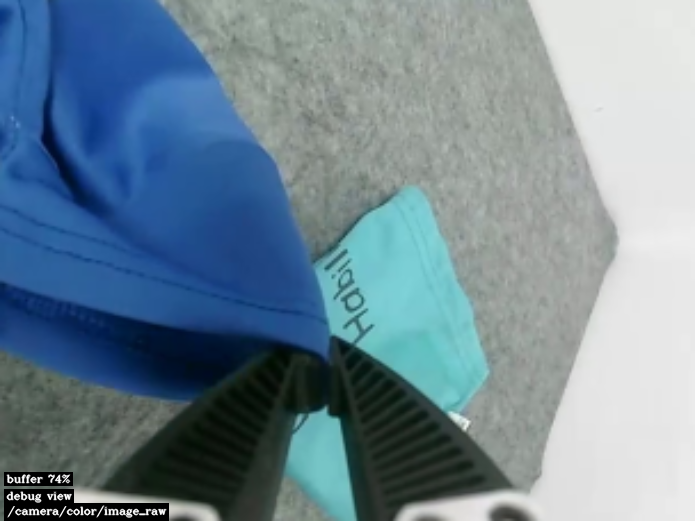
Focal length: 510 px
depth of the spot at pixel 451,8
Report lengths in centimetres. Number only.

36.9

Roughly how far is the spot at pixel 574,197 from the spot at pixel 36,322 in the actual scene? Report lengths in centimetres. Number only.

50.9

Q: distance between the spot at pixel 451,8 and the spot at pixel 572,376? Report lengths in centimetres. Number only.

39.5

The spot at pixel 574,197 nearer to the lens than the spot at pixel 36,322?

Nope

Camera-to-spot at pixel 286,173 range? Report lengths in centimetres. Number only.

27.6

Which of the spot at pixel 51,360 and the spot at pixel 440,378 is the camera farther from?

spot at pixel 440,378

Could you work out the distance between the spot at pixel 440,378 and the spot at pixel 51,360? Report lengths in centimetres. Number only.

23.9

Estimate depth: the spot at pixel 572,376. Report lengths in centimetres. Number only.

54.8

